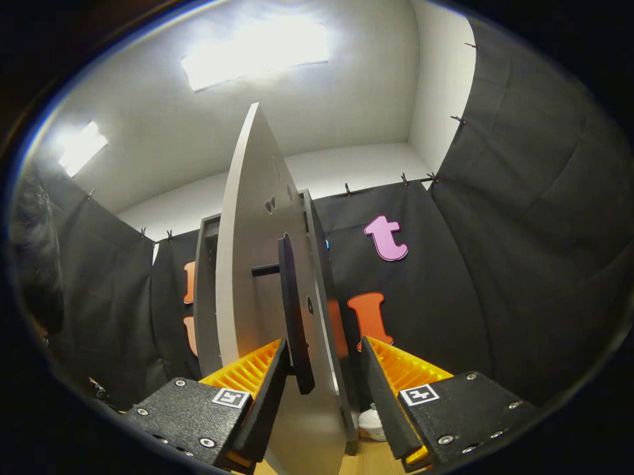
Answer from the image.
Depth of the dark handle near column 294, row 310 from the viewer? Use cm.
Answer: Approx. 15.3 cm.
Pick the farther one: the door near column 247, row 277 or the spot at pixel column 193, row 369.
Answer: The spot at pixel column 193, row 369.
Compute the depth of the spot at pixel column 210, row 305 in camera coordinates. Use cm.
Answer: Approx. 40.8 cm.
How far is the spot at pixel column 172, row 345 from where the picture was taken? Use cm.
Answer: Approx. 64.8 cm.
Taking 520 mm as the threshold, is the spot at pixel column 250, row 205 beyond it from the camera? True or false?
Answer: False.
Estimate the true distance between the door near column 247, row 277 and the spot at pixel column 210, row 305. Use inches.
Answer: Approx. 13.0 in.
